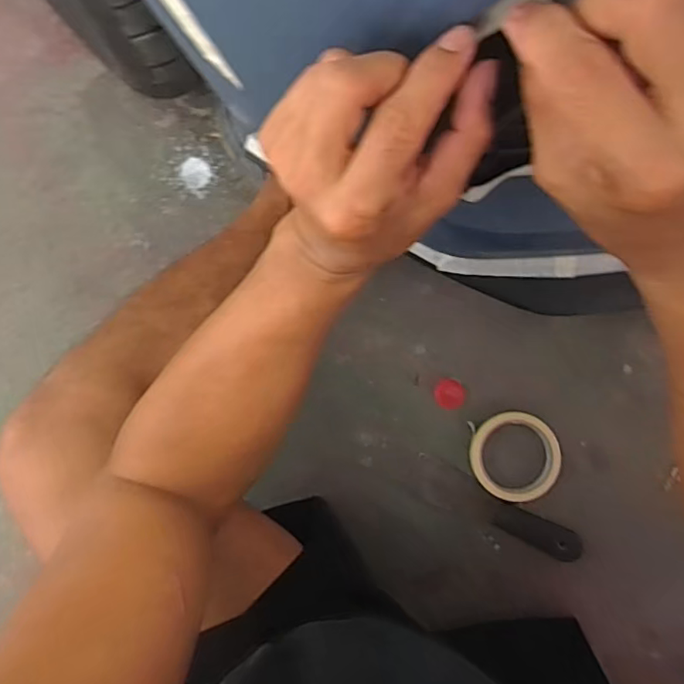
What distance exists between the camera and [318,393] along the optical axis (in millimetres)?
700

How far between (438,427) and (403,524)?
120mm

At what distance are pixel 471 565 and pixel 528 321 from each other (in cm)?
29.1

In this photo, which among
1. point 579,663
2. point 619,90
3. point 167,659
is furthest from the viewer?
point 579,663

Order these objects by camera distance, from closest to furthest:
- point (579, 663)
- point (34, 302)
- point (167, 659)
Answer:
point (167, 659), point (579, 663), point (34, 302)

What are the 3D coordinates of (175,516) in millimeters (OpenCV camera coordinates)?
(-92, 97, 325)

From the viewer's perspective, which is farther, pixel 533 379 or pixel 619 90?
pixel 533 379

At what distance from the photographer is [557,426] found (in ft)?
2.276

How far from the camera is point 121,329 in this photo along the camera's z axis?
0.508 m

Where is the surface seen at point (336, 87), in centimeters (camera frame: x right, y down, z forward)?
(-0.2, -9.7, 21.7)

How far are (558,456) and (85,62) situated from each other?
2.647 feet

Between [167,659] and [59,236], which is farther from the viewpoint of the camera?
[59,236]

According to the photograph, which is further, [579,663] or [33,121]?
[33,121]

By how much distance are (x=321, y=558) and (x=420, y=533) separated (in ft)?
0.432

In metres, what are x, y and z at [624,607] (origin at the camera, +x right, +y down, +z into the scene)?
(0.320, 0.300, 0.658)

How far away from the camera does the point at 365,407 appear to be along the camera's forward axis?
2.281 ft

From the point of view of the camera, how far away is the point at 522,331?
2.271 ft

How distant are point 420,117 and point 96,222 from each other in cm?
64.8

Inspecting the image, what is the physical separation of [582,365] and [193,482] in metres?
0.494

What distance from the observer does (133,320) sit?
20.39 inches

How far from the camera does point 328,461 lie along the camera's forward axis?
2.289 feet

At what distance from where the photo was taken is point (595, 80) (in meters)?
0.187

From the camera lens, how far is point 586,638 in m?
0.658
